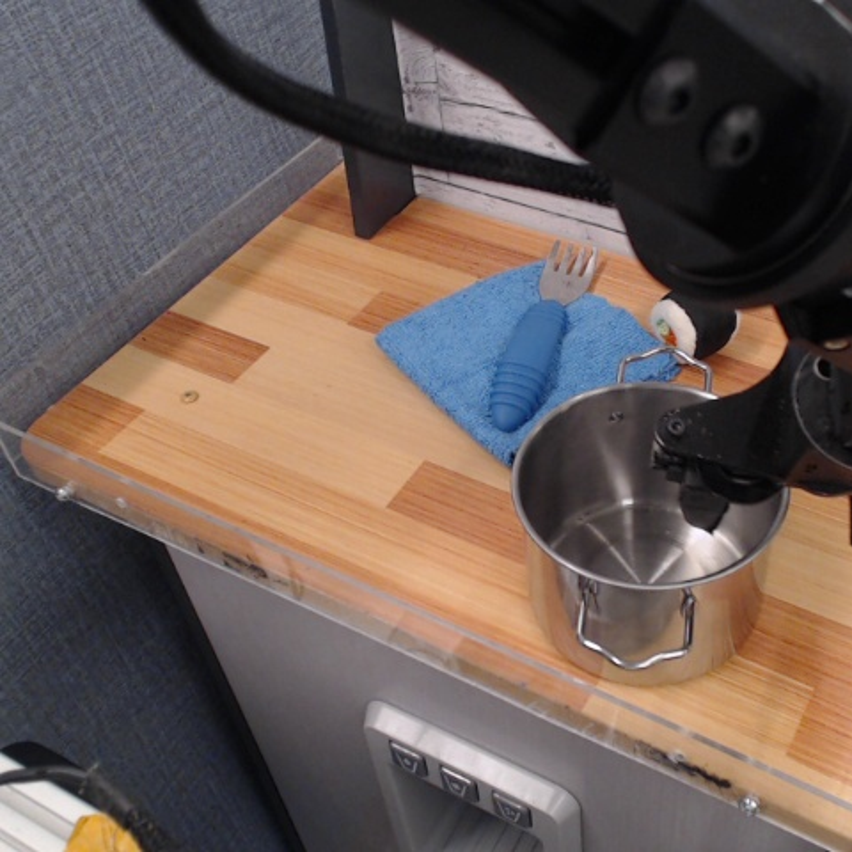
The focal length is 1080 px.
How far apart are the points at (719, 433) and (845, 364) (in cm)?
11.6
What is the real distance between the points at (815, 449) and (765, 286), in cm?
12.7
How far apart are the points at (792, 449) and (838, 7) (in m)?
0.159
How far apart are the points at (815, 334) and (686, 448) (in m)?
0.123
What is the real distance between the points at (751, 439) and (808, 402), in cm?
4.6
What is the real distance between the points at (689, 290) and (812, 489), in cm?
16.6
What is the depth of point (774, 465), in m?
0.316
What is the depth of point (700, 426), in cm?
31.9
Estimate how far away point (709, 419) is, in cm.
32.0
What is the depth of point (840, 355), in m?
0.197
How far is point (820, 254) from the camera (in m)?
0.148
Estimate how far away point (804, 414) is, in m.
0.273
